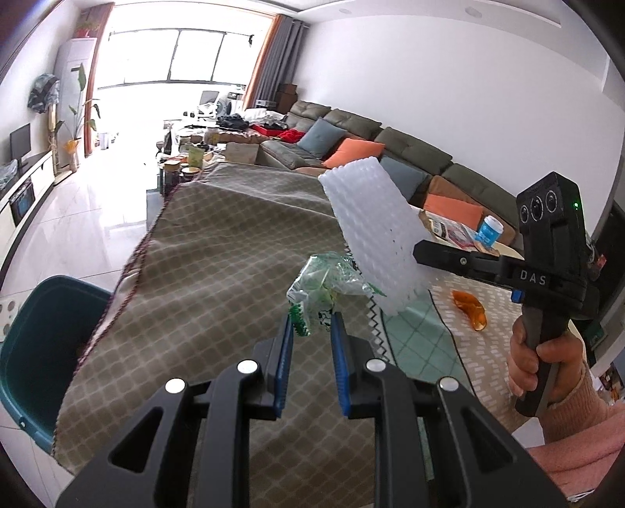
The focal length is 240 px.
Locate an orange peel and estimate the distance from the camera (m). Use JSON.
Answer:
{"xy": [471, 311], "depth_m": 0.255}

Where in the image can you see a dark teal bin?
(43, 352)

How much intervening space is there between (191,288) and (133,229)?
1.55 m

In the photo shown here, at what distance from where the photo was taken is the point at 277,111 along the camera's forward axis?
301.5cm

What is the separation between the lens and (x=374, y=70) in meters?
1.93

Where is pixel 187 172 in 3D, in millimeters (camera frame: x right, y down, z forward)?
(-543, -375, 888)

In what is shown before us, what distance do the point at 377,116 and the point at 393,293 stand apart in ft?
8.09

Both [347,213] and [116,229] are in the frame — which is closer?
[347,213]

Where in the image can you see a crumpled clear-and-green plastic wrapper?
(326, 283)

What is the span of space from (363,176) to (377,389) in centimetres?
15.0

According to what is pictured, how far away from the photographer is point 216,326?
14.6 centimetres

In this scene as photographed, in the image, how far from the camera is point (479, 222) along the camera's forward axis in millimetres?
1241

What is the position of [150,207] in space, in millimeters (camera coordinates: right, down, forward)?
(-681, -218, 820)

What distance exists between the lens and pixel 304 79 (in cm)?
281.2

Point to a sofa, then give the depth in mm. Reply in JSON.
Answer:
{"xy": [392, 153], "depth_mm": 1767}

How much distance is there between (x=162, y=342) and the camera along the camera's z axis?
12.2 cm

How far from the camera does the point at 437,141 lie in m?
1.65

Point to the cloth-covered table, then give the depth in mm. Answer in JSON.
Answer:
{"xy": [219, 250], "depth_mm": 212}

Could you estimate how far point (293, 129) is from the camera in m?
2.39

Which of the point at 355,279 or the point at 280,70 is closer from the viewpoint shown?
the point at 355,279

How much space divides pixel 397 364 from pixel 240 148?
1.13 meters

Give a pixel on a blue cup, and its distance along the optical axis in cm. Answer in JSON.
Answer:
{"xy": [490, 231], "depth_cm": 48.4}
